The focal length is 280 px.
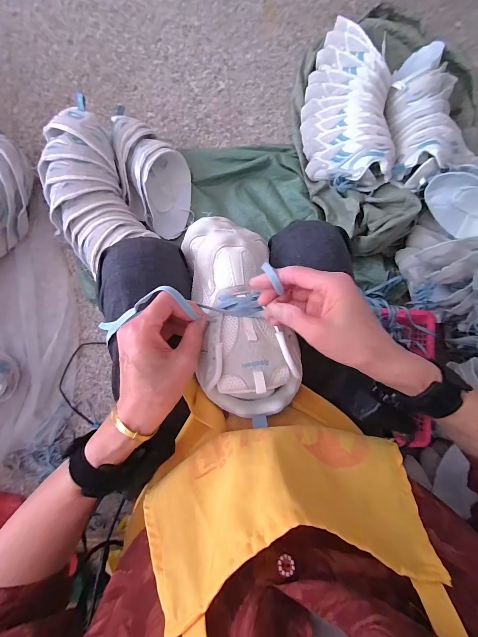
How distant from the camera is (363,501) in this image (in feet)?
0.739

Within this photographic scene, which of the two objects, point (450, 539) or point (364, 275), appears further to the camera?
point (364, 275)

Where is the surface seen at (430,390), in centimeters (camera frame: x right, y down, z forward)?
(17.2, 6.5, 25.0)

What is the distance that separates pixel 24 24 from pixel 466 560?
4.574 ft

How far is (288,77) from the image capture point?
849 mm

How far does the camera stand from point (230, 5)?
0.838 metres

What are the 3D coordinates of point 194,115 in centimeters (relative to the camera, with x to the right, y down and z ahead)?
(-13.2, -60.6, 82.8)

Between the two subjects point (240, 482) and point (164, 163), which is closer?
point (240, 482)

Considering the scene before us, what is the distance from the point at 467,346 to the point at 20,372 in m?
1.264

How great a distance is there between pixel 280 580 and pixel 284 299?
23.3 cm

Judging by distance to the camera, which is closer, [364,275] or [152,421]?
[152,421]

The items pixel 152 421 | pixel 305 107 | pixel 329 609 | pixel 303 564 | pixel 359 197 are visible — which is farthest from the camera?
pixel 305 107

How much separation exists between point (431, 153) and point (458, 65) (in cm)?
42.4

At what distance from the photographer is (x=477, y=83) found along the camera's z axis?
2.843ft

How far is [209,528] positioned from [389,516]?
5.61 inches

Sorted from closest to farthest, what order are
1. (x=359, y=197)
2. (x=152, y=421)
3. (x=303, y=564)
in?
(x=303, y=564)
(x=152, y=421)
(x=359, y=197)

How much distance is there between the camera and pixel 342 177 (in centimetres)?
72.3

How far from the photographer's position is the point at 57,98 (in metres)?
0.793

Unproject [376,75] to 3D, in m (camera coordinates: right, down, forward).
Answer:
(0.349, -0.616, 0.704)

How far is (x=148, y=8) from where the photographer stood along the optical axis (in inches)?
32.14

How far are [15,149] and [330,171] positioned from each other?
2.609 feet

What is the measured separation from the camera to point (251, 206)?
2.601ft

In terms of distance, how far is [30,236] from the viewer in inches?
30.14
